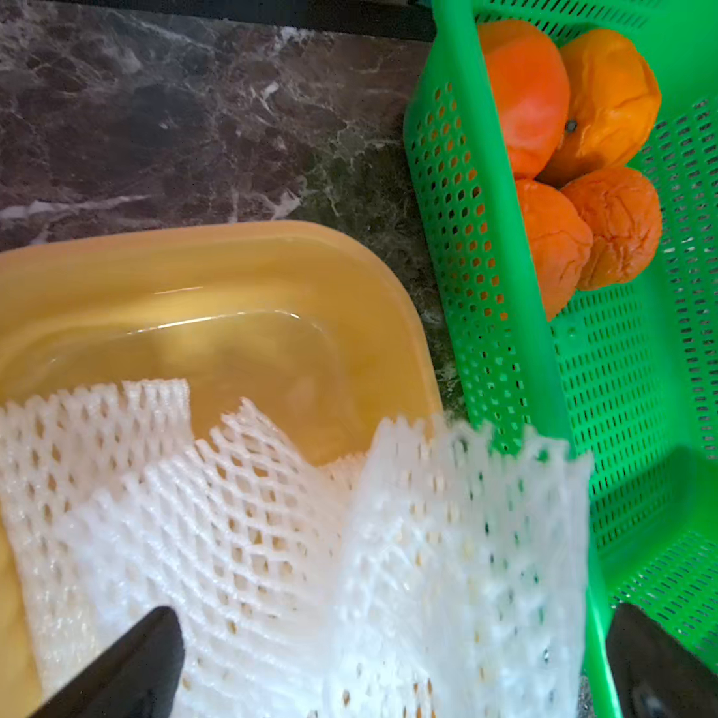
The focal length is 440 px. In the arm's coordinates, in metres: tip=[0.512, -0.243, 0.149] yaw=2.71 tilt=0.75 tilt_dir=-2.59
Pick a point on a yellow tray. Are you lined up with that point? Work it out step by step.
Yellow tray: pixel (268, 311)
Spot straight below the gripper: (269, 530)
Offset right in the picture ≈ -0.006 m
Offset up in the picture ≈ 0.094 m
Picture right, in the arm's axes = (cos(yaw), sin(yaw)) = (cos(2.71), sin(2.71)) = (-0.908, 0.418)
Picture up, in the arm's axes = (-sin(yaw), cos(yaw)) = (-0.418, -0.908)
Move = offset right × picture right + offset up × picture up = -0.006 × (-0.908, 0.418) + 0.094 × (-0.418, -0.908) = (-0.034, -0.088) m
Goal = tip + move = (0.512, -0.243) + (-0.034, -0.088) = (0.478, -0.331) m
Length of the move = √((-0.034)² + (-0.088)²) = 0.094 m
Lined up (within 0.02 m)? 0.094 ≥ 0.02, so no
